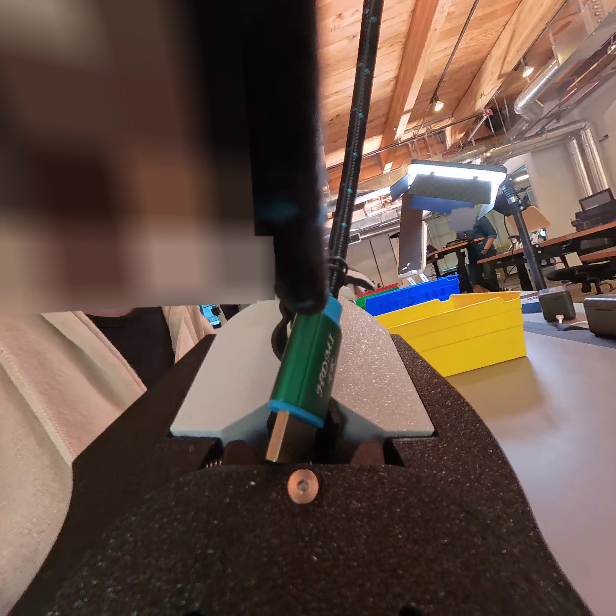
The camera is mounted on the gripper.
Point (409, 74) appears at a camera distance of 3.01 metres.
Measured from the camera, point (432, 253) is 4.25 metres away.
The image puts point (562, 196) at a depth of 4.62 metres.
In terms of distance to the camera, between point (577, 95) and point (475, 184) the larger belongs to point (577, 95).
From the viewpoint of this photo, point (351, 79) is 3.18 metres away.
